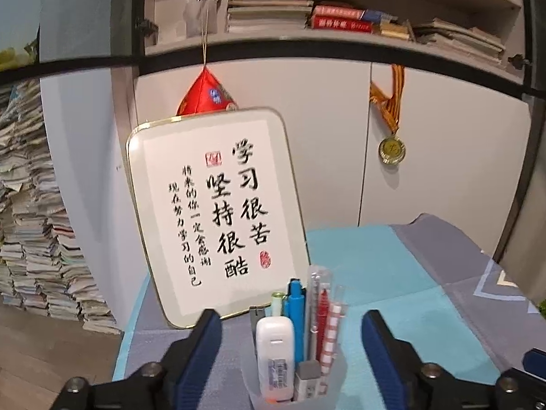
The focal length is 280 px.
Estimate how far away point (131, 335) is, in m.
0.288
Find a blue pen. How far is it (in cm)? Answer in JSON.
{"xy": [294, 311], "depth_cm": 18.3}
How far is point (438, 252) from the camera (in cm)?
43.9
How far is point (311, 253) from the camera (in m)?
0.435
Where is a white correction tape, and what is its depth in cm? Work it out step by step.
Location: (274, 357)
Endpoints: (256, 359), (294, 358)
Size in pixels = √((294 − 256)² + (359 − 358)²) = 38 px
Real size ≈ 2.5 cm
Distance = focal length × real size ÷ size in pixels = 280 × 2.5 ÷ 38 = 18.4 cm
